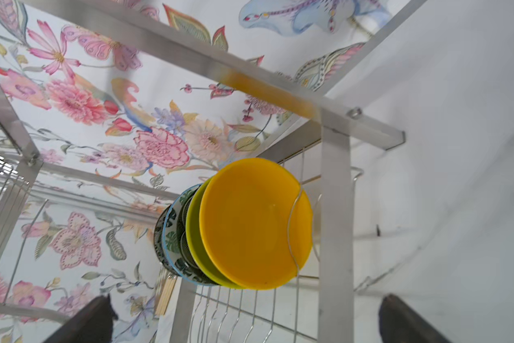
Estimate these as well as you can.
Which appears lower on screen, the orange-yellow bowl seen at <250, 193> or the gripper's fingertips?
The gripper's fingertips.
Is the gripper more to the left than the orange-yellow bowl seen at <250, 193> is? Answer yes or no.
Yes.
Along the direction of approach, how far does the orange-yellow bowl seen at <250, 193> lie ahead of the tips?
Approx. 15 centimeters.
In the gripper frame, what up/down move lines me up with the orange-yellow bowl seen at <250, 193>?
Down by 6 centimeters.
